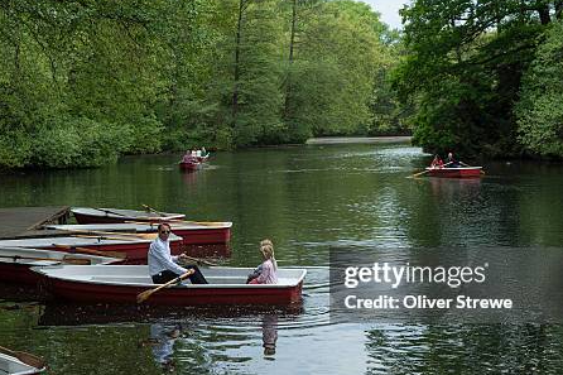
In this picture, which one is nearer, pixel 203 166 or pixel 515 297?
pixel 515 297

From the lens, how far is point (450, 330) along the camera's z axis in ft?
44.3

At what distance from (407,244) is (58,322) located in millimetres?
10158

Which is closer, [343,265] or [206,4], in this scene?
[343,265]

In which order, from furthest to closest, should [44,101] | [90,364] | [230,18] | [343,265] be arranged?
[230,18]
[44,101]
[343,265]
[90,364]

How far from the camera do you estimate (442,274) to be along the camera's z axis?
18129 millimetres

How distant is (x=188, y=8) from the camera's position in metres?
21.5

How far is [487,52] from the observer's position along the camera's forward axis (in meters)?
51.5

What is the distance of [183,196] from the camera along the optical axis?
3581 centimetres

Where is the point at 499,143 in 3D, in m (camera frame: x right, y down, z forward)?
(13.34, -2.70, 53.24)

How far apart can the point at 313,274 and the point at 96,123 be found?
40194 millimetres

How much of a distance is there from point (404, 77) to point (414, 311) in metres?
38.3

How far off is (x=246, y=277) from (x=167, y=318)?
2.02 m

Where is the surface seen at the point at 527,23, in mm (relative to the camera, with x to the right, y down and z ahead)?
(14110, -9431, 50066)

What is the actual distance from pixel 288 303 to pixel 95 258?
4.62 metres

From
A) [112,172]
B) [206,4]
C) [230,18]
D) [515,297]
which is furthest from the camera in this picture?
[230,18]

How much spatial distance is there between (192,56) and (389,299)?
404 inches

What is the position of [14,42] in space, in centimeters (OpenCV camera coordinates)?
(-666, -362, 2141)

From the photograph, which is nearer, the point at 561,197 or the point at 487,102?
the point at 561,197

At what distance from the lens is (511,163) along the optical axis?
50.2 metres

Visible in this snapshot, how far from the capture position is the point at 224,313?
576 inches

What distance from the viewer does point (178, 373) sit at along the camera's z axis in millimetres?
11296

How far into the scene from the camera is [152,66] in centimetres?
2314
